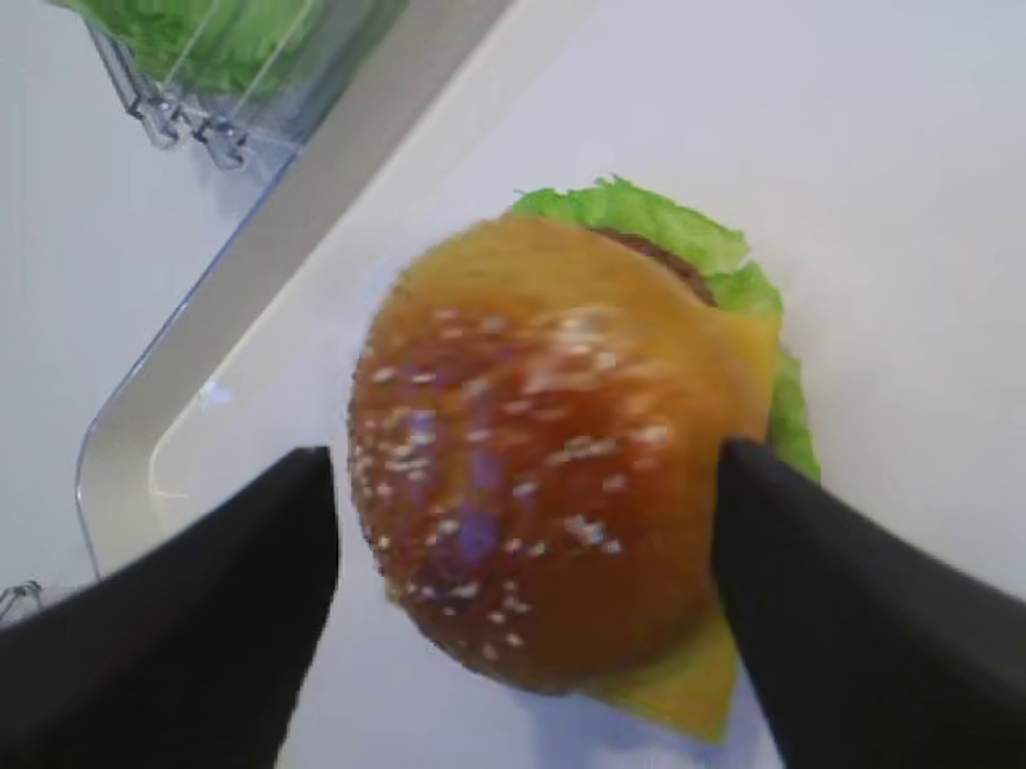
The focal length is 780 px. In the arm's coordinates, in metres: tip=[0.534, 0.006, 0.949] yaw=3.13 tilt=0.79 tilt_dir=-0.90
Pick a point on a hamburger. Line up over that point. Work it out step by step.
Hamburger: pixel (529, 386)
Going straight down, the gripper lands at: (539, 528)
Error right in the picture: about 0.000 m
Error up in the picture: about 0.023 m
Picture right, in the arm's axes = (cos(yaw), sin(yaw)) = (cos(3.13), sin(3.13)) = (-1.000, 0.012)
Picture up, in the arm's axes = (-sin(yaw), cos(yaw)) = (-0.012, -1.000)
Move = error right * picture right + error up * picture up = 0.000 * (-1.000, 0.012) + 0.023 * (-0.012, -1.000) = (0.000, -0.023) m
Goal = tip + move = (0.534, 0.006) + (0.000, -0.023) = (0.534, -0.017) m
Length of the move = sqrt(0.000^2 + (-0.023)^2) = 0.023 m
Lined up already (within 0.02 m)? 0.023 >= 0.02, so no
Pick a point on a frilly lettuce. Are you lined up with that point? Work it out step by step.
Frilly lettuce: pixel (642, 217)
Going straight down, the gripper lands at: (539, 528)
Error right in the picture: about -0.001 m
Error up in the picture: about 0.070 m
Picture right, in the arm's axes = (cos(yaw), sin(yaw)) = (cos(3.13), sin(3.13)) = (-1.000, 0.012)
Picture up, in the arm's axes = (-sin(yaw), cos(yaw)) = (-0.012, -1.000)
Move = error right * picture right + error up * picture up = -0.001 * (-1.000, 0.012) + 0.070 * (-0.012, -1.000) = (0.000, -0.070) m
Goal = tip + move = (0.534, 0.006) + (0.000, -0.070) = (0.534, -0.064) m
Length of the move = sqrt(0.000^2 + (-0.070)^2) = 0.070 m
Lined up (within 0.02 m)? 0.070 >= 0.02, so no
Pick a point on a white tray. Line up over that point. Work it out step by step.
White tray: pixel (146, 465)
Going straight down, the gripper lands at: (539, 528)
Error right in the picture: about -0.243 m
Error up in the picture: about 0.025 m
Picture right, in the arm's axes = (cos(yaw), sin(yaw)) = (cos(3.13), sin(3.13)) = (-1.000, 0.012)
Picture up, in the arm's axes = (-sin(yaw), cos(yaw)) = (-0.012, -1.000)
Move = error right * picture right + error up * picture up = -0.243 * (-1.000, 0.012) + 0.025 * (-0.012, -1.000) = (0.243, -0.028) m
Goal = tip + move = (0.534, 0.006) + (0.243, -0.028) = (0.777, -0.022) m
Length of the move = sqrt(0.243^2 + (-0.028)^2) = 0.245 m
Lined up already (within 0.02 m)? 0.245 >= 0.02, so no
